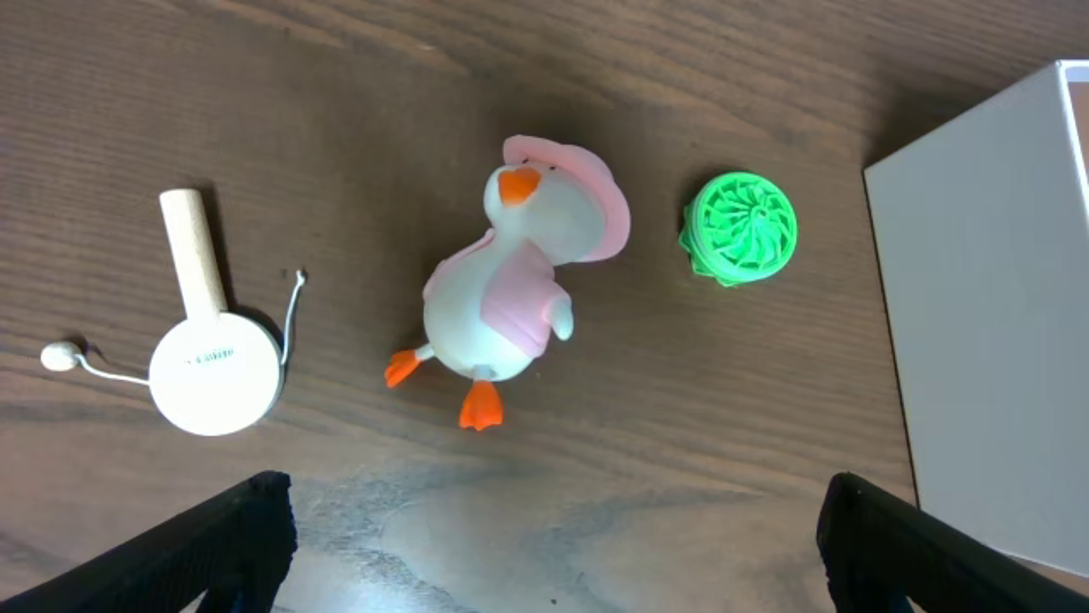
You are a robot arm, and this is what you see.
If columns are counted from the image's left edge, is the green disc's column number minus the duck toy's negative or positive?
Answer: positive
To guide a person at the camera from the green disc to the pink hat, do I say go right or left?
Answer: left
